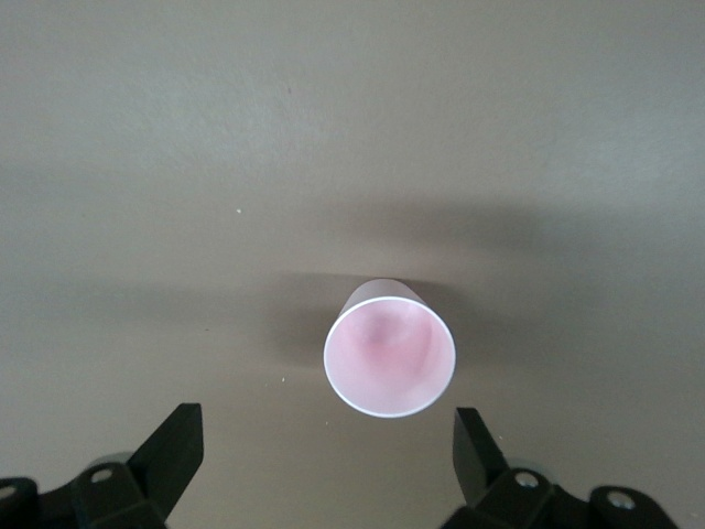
Operator: Find: distance between gripper tips and the cup @ [389, 347]. [metres]
Robot: 0.162 m.
